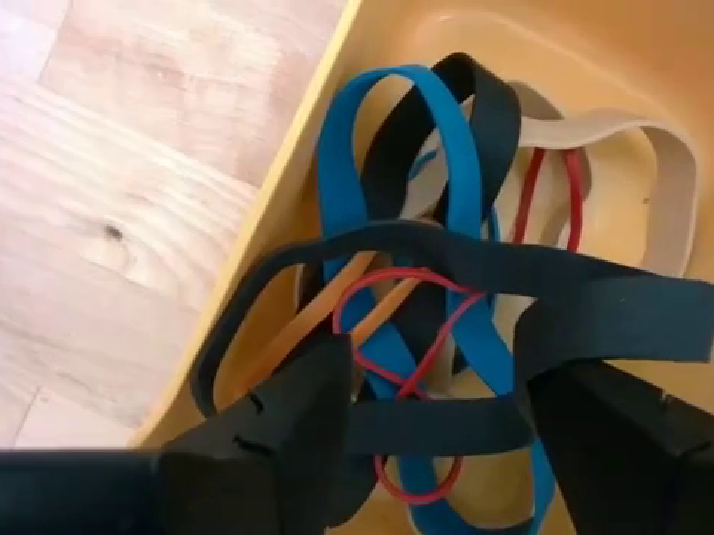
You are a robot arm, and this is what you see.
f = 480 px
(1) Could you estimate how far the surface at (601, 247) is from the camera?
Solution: 160 millimetres
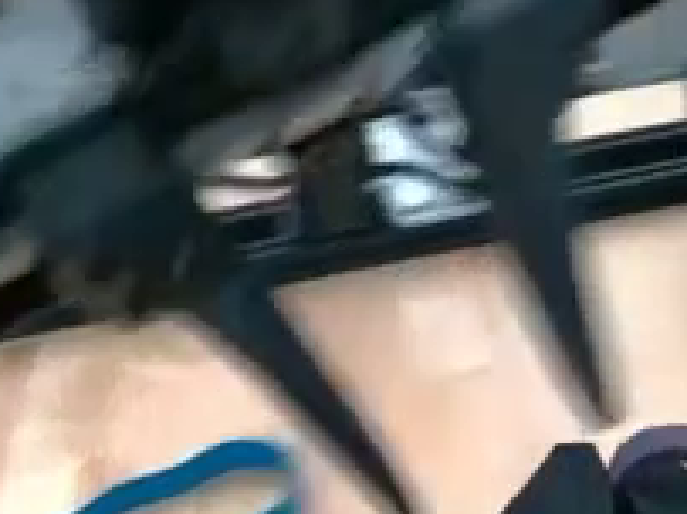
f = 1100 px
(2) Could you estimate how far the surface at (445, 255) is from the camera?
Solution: 612 millimetres
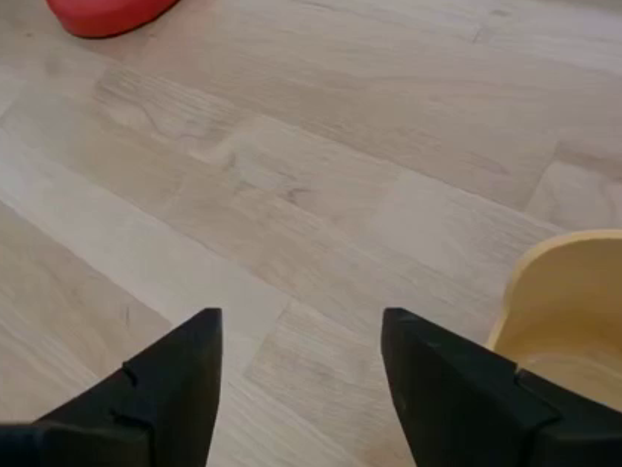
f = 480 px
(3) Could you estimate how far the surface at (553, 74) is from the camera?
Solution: 271 millimetres
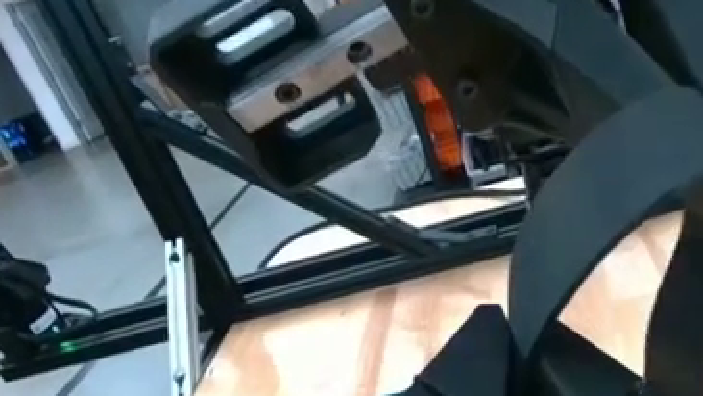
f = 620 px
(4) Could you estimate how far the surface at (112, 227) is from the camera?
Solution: 3903 millimetres
